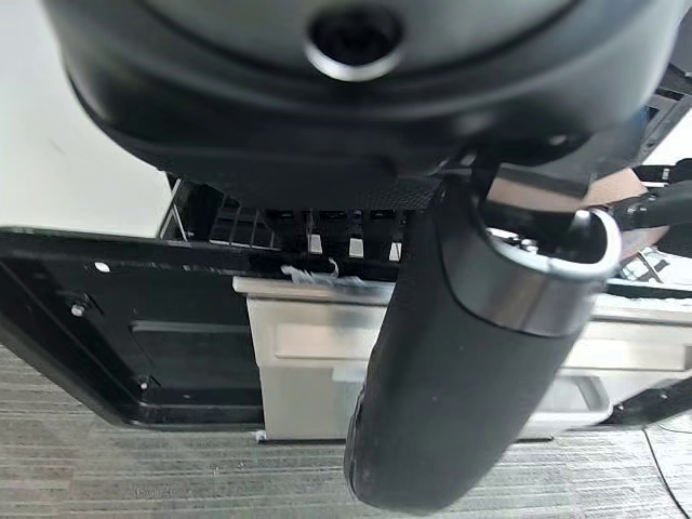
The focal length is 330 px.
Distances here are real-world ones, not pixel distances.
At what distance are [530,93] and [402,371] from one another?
0.190ft

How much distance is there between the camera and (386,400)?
82mm

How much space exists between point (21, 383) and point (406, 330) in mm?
859

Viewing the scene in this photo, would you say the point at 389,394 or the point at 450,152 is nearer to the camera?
the point at 450,152

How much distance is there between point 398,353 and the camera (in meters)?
0.075

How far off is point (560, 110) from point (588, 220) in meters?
0.020

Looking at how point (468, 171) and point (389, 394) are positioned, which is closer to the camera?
point (468, 171)

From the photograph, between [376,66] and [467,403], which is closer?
[376,66]

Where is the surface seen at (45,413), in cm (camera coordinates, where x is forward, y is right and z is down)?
(58.2, -56.9, 25.6)

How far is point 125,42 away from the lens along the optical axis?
42mm

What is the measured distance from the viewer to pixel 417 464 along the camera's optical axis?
8.6cm

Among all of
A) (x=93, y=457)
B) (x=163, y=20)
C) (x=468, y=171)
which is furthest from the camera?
(x=93, y=457)

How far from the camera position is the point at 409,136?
0.054 metres

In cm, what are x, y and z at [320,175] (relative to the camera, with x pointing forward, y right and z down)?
(6.4, -0.8, -1.9)

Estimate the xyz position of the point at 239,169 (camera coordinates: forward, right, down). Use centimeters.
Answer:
(6.2, -2.3, -1.9)

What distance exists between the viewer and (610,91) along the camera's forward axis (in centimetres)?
4.7

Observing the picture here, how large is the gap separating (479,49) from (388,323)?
0.056 m

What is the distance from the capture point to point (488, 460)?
0.266 ft

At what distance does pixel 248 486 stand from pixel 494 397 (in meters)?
0.659

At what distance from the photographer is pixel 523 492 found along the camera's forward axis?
2.148ft

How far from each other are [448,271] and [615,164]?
0.113ft

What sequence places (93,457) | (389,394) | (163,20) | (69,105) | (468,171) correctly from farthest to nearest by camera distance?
(93,457), (69,105), (389,394), (468,171), (163,20)

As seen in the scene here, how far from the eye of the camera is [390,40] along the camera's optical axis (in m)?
0.043
